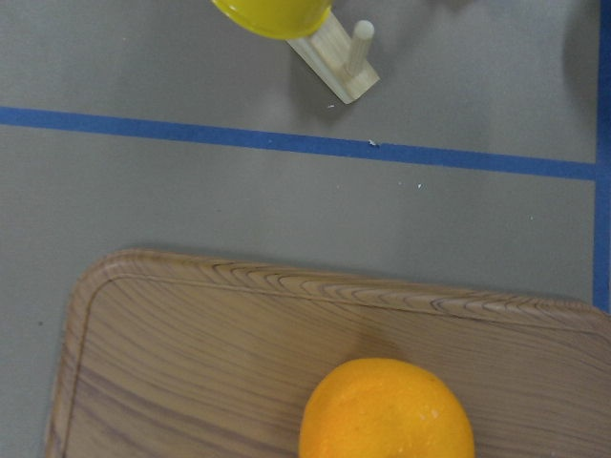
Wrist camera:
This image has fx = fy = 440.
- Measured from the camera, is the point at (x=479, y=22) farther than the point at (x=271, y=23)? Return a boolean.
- true
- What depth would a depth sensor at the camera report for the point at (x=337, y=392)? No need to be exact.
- Around 7 in.
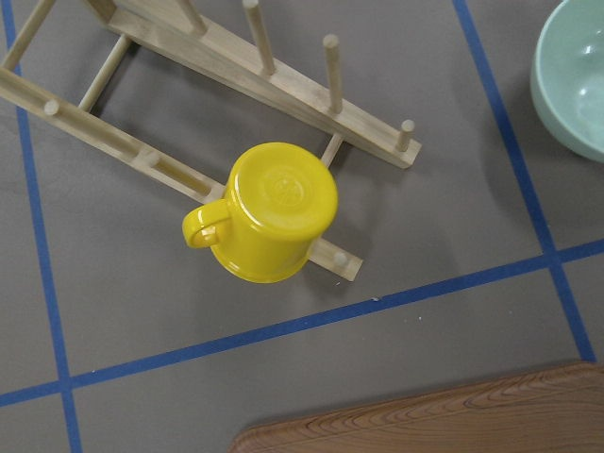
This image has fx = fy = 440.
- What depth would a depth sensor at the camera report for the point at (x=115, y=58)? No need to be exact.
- Around 15 in.
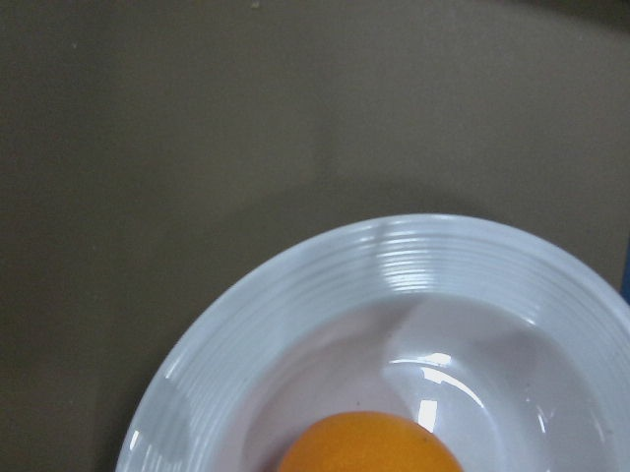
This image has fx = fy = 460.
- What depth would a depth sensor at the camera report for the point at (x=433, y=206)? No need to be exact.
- Around 8 in.
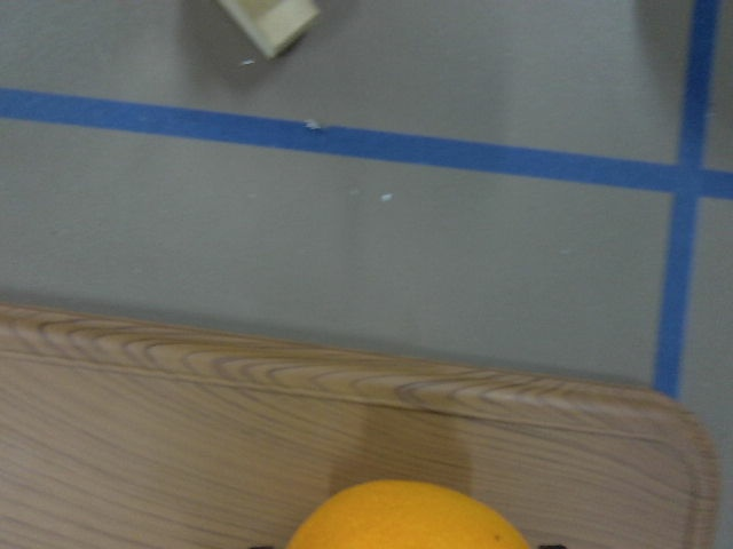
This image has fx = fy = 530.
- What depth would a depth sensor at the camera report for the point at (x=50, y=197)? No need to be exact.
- Around 7 in.
